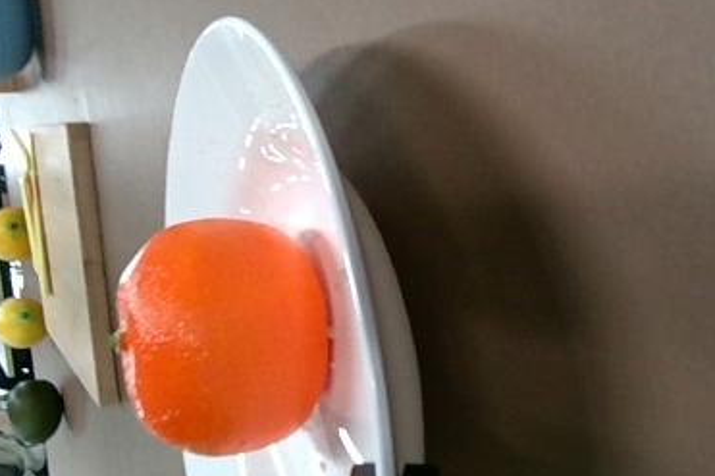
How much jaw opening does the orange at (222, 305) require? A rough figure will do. Roughly 6cm.
